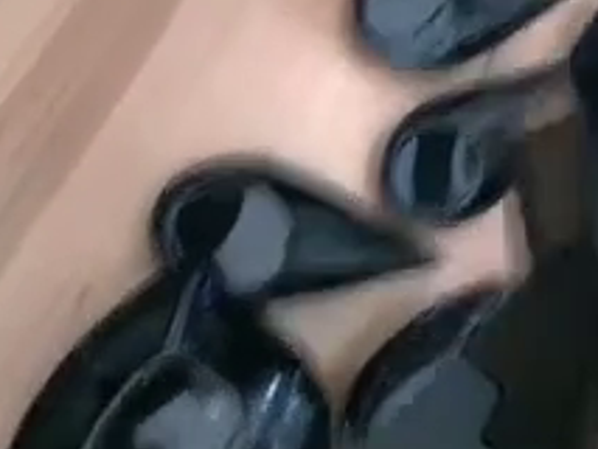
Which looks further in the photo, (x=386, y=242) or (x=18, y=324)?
(x=386, y=242)

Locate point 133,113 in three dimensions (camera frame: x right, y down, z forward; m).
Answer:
(-0.053, -0.037, 0.322)

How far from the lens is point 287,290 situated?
1.042 ft

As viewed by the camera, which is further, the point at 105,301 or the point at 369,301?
the point at 369,301

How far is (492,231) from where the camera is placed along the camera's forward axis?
14.03 inches

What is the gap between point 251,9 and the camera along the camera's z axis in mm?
340

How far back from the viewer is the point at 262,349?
0.298m

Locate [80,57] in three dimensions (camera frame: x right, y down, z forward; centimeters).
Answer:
(-6.9, -5.5, 31.9)

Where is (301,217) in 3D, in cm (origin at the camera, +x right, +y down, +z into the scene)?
(0.2, -0.3, 31.9)

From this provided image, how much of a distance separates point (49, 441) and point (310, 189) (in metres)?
0.108

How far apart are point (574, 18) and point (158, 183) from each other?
19.5 cm

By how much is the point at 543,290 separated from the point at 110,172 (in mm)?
244

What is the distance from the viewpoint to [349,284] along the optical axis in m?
0.322

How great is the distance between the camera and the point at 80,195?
31.2 cm

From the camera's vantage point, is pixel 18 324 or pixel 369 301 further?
pixel 369 301

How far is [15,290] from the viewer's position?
30.3cm

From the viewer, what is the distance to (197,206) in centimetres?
31.5

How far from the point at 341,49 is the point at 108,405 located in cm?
15.0

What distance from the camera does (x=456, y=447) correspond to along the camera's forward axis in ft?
0.204

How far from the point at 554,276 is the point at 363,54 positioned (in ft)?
0.888

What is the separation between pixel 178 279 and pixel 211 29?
0.094 m
